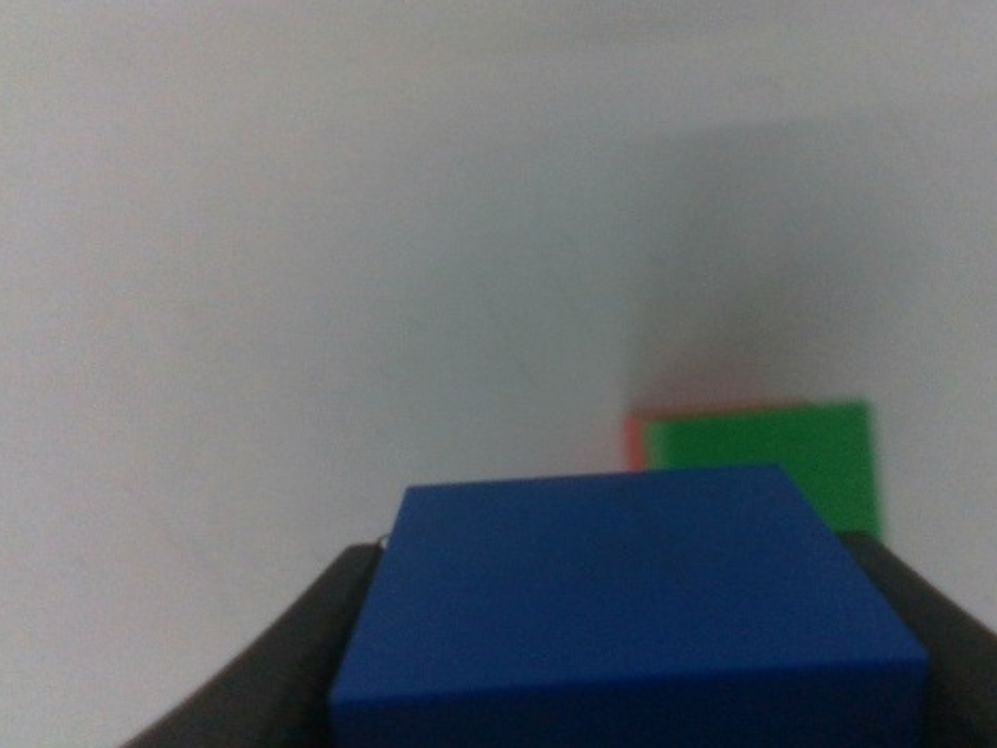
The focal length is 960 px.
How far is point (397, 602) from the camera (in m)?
0.110
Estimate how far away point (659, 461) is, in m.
0.227
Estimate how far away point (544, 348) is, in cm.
32.3
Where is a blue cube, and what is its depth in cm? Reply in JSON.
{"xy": [648, 610], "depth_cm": 12.4}
